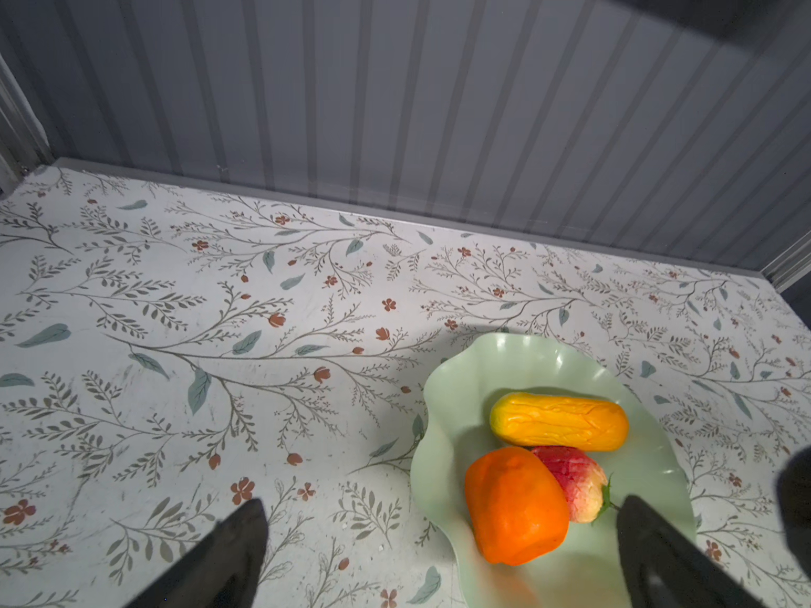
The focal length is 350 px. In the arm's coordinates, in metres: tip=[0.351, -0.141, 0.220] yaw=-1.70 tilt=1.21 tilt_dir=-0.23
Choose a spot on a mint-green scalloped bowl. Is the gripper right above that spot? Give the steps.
Mint-green scalloped bowl: pixel (568, 589)
Spot straight below the gripper: (367, 604)
Gap right in the image: about 0.142 m
Gap up in the image: about 0.006 m
Image right, in the arm's axes = (cos(yaw), sin(yaw)) = (cos(-1.70), sin(-1.70)) = (-0.129, -0.992)
Image up, in the arm's axes = (-sin(yaw), cos(yaw)) = (0.992, -0.129)
Move = gap right * image right + gap up * image up = 0.142 * (-0.129, -0.992) + 0.006 * (0.992, -0.129) = (-0.012, -0.142) m
Target = tip + move = (0.351, -0.141) + (-0.012, -0.142) = (0.339, -0.283) m
Distance to move = sqrt((-0.012)^2 + (-0.142)^2) = 0.143 m
Lined up (within 0.02 m)? 0.143 >= 0.02, so no
